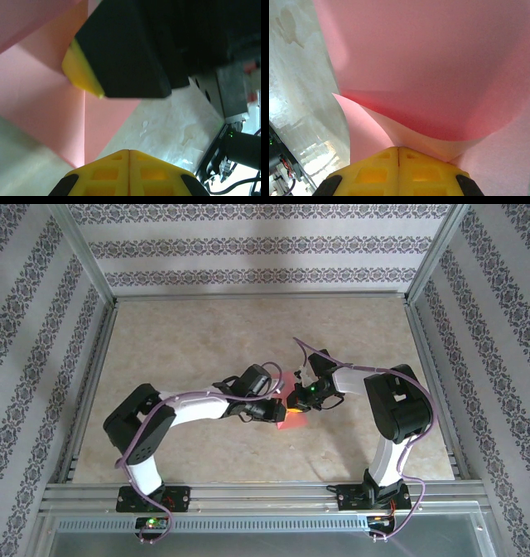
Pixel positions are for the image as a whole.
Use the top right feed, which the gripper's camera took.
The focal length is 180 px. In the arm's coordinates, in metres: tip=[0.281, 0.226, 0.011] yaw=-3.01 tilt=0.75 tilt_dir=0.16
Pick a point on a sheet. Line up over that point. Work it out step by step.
Sheet: pixel (433, 46)
Where the gripper would land: (399, 154)
Error right in the picture ≈ 0.015 m
Error up in the picture ≈ 0.061 m
Picture right, in the arm's axes = (cos(yaw), sin(yaw)) = (cos(-3.01), sin(-3.01)) = (-0.991, -0.131)
Picture up, in the arm's axes = (-sin(yaw), cos(yaw)) = (0.131, -0.991)
Move = error right × picture right + error up × picture up = 0.015 × (-0.991, -0.131) + 0.061 × (0.131, -0.991) = (-0.007, -0.062) m
Target = tip + move = (0.281, 0.226) + (-0.007, -0.062) = (0.274, 0.164) m
Distance to move = √((-0.007)² + (-0.062)²) = 0.062 m
Lined up to begin with (within 0.02 m)? 0.062 ≥ 0.02, so no
